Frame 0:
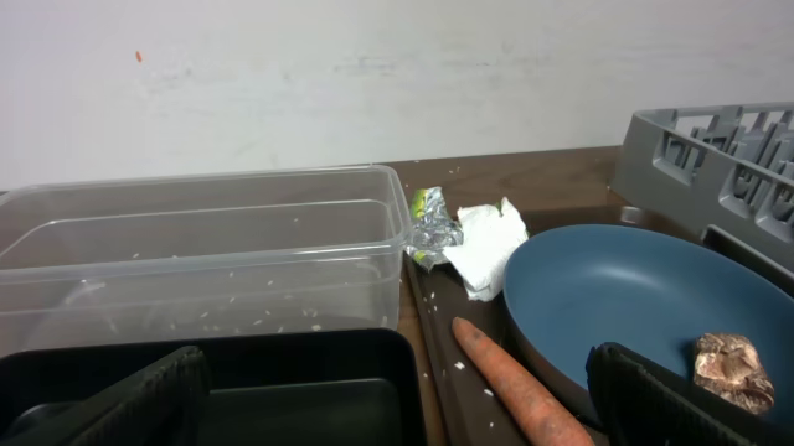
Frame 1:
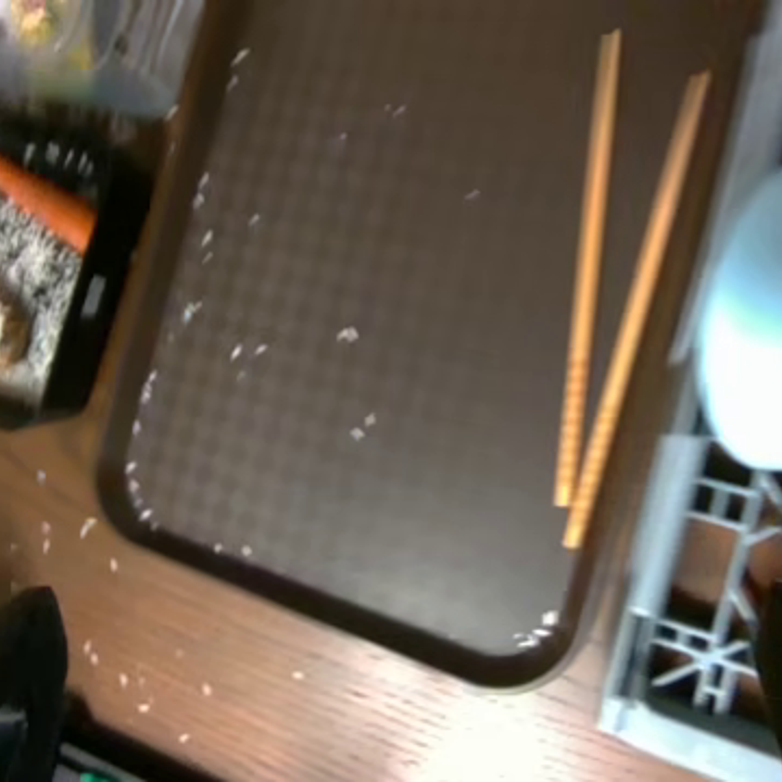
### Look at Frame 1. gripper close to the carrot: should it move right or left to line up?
left

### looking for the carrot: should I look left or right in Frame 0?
right

